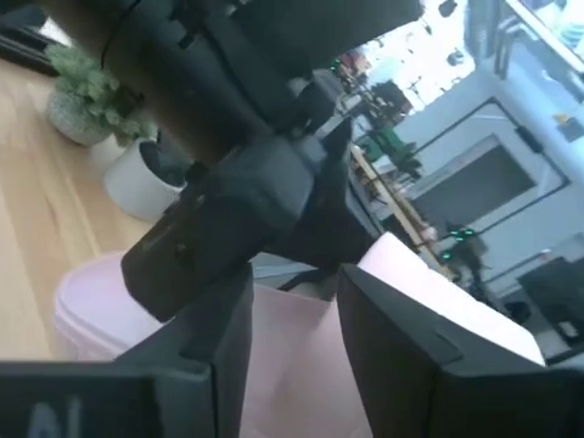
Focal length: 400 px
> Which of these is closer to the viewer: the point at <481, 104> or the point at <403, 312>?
The point at <403, 312>
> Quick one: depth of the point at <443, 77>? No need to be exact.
3.9m
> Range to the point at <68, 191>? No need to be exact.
0.5m
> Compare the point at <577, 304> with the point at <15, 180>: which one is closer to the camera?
The point at <15, 180>
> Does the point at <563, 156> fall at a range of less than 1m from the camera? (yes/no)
No
